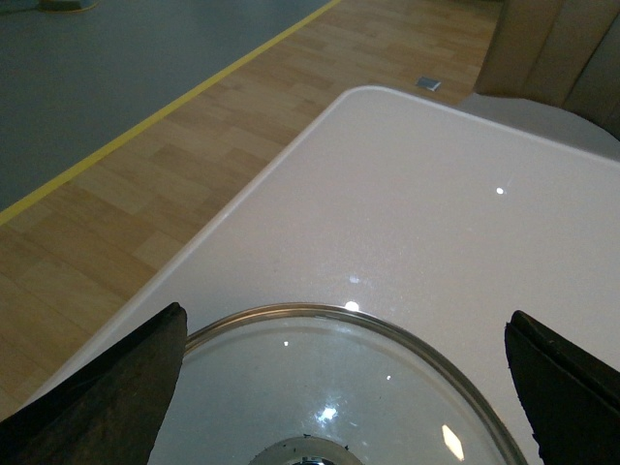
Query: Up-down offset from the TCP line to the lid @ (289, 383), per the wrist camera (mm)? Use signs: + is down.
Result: +124
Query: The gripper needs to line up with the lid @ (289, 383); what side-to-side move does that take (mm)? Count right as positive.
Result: -21
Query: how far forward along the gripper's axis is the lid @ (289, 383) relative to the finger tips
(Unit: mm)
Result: 82
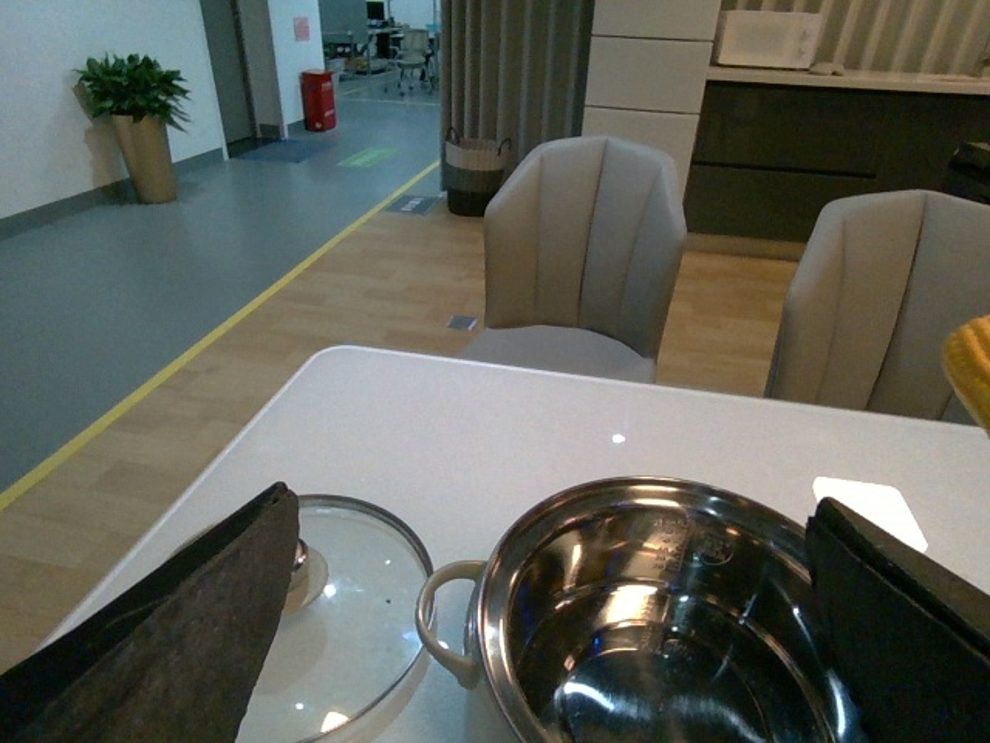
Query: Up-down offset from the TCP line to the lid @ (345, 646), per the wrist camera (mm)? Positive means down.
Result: +333
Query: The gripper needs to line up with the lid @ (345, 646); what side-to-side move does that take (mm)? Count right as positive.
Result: -119
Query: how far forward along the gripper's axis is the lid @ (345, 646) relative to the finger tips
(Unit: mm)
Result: 222
